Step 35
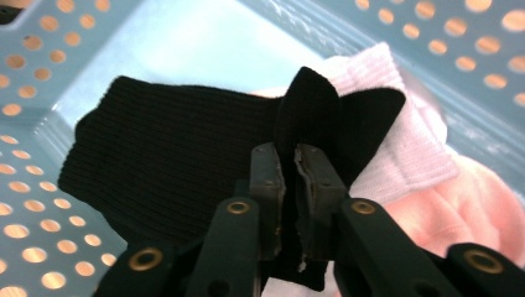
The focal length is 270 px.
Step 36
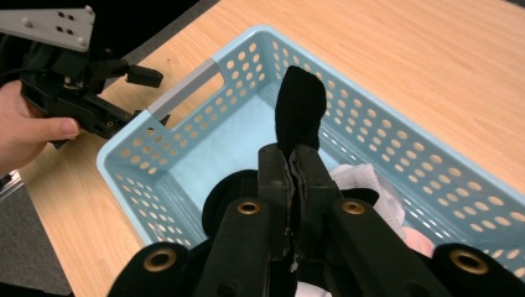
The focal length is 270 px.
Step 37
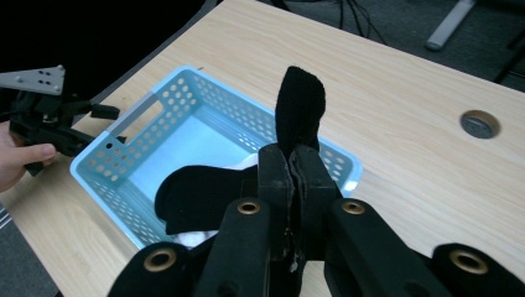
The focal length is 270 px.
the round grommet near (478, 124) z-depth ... 38.6 centimeters
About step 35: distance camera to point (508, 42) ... 10.6 centimeters
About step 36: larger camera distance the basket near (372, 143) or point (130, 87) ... Point (130, 87)
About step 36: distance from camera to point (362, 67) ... 32.9 centimeters
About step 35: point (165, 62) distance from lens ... 18.1 centimeters
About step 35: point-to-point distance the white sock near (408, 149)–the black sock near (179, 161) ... 11.1 centimeters
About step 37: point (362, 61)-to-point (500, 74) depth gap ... 47.1 centimeters
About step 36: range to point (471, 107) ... 28.7 centimeters
